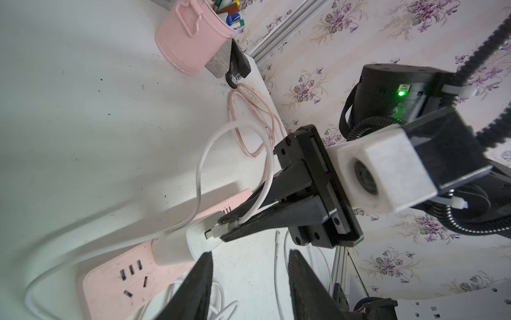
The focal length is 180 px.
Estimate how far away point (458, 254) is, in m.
0.544
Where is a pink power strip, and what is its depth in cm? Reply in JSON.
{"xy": [119, 286], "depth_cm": 14.2}
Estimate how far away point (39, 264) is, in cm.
13.3
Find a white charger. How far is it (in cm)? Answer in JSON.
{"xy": [178, 248], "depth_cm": 14.5}
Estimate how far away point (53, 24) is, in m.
0.198
